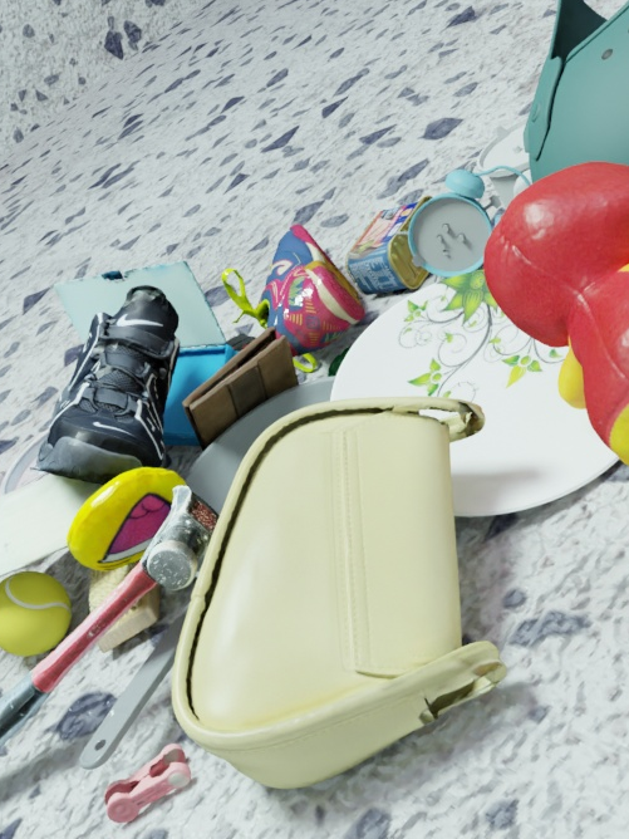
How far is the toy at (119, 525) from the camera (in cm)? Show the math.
Opposite edges: (155, 467), (87, 567)
Physical size ≈ 8.7 cm
Apparent size = sqrt((155 - 87)^2 + (567 - 467)^2) = 121 px
Focal length ≈ 1150 px
Depth = focal length * physical size / apparent size = 1150 * 8.7 / 121 = 82.7 cm
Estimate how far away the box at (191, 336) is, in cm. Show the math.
Opposite edges: (103, 273), (196, 444)
Physical size ≈ 18.5 cm
Apparent size = sqrt((196 - 103)^2 + (444 - 273)^2) = 195 px
Depth = focal length * physical size / apparent size = 1150 * 18.5 / 195 = 109.1 cm
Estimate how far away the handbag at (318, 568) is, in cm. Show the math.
Opposite edges: (326, 402), (323, 780)
Physical size ≈ 22.4 cm
Apparent size = sqrt((326 - 323)^2 + (780 - 402)^2) = 378 px
Depth = focal length * physical size / apparent size = 1150 * 22.4 / 378 = 68.1 cm
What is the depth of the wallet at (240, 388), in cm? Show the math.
Opposite edges: (188, 420), (292, 350)
Physical size ≈ 10.3 cm
Apparent size = sqrt((292 - 188)^2 + (420 - 350)^2) = 125 px
Depth = focal length * physical size / apparent size = 1150 * 10.3 / 125 = 94.8 cm
